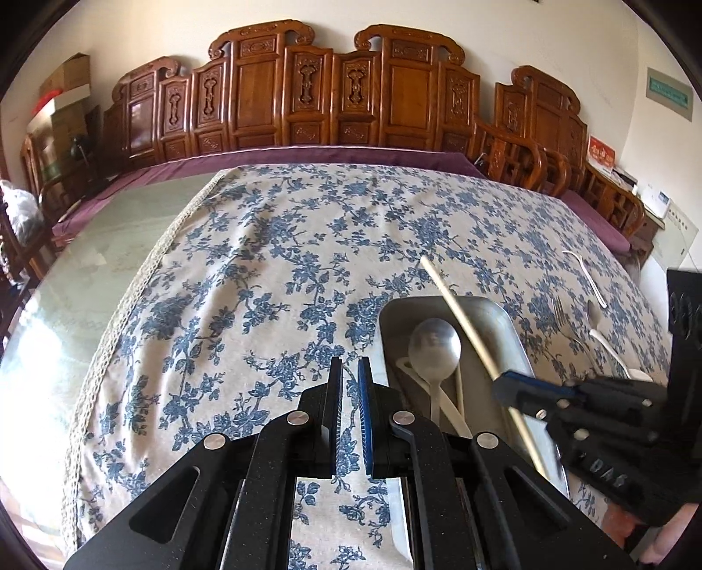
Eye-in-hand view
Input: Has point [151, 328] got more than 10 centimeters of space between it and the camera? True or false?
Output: true
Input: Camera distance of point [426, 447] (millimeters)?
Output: 65 millimeters
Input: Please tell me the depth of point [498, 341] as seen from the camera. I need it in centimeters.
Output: 22.3 centimeters
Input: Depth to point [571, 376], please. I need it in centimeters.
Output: 22.5 centimeters
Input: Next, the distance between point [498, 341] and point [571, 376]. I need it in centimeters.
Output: 12.8 centimeters
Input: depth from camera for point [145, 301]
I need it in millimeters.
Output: 269 millimeters
